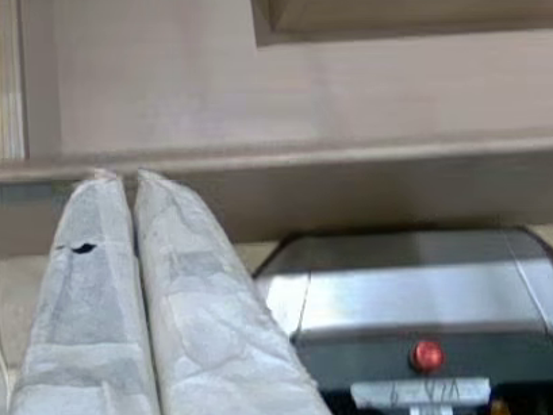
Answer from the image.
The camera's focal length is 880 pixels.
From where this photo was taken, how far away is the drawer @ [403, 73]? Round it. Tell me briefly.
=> The drawer @ [403, 73] sits 0.88 metres from the camera.
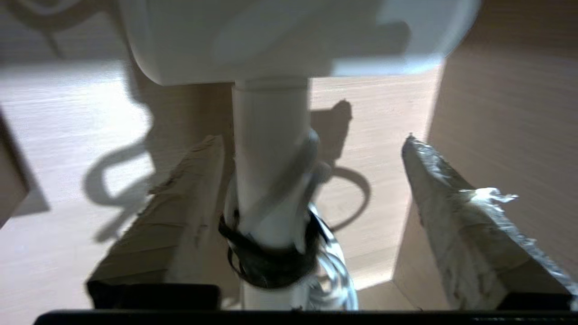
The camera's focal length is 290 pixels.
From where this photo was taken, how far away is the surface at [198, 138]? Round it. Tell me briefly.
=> The surface at [198, 138] sits 0.17 metres from the camera.
